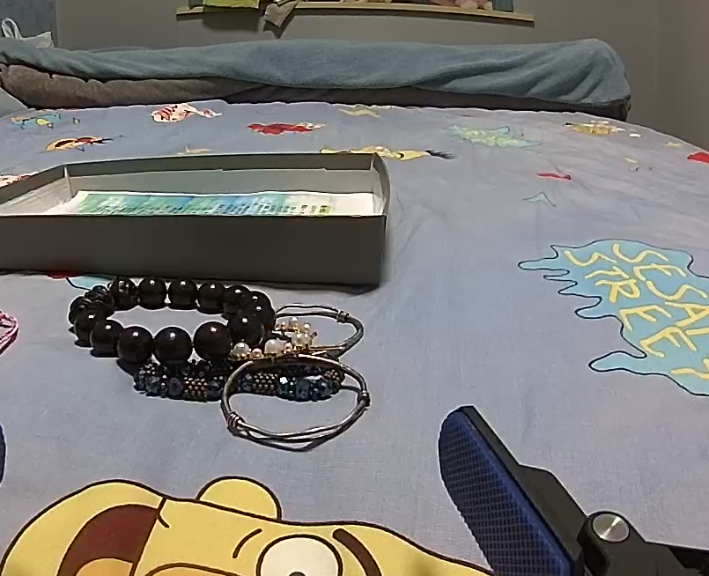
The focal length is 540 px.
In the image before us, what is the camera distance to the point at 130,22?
219.5cm

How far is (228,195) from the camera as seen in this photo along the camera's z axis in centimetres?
45.1

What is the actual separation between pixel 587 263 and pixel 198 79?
1149 mm

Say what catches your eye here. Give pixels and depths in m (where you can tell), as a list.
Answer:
- blue cartoon sheet [663, 482]
- grey shallow box [162, 237]: 0.275 m
- folded blanket [312, 69]: 1.219 m
- black bead bracelet [173, 328]

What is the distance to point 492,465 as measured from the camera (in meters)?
0.098

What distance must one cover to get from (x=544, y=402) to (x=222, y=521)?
4.70 inches

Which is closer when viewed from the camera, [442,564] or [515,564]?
[515,564]

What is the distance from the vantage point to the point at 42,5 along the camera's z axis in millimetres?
1997

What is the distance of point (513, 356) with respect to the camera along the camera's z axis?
21.8 cm

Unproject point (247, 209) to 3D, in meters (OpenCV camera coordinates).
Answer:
(-0.081, -0.061, 0.409)

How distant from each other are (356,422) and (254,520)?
51mm

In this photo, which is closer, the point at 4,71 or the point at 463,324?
the point at 463,324

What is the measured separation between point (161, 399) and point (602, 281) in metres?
0.234

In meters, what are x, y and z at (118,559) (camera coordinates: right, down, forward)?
(-0.058, 0.073, 0.120)

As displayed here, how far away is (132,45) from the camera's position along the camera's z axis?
2242mm

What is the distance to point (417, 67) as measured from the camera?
1202 mm

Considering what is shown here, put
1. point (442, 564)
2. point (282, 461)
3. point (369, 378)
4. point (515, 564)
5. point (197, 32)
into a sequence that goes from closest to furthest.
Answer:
point (515, 564), point (442, 564), point (282, 461), point (369, 378), point (197, 32)

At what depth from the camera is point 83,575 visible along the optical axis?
0.113m
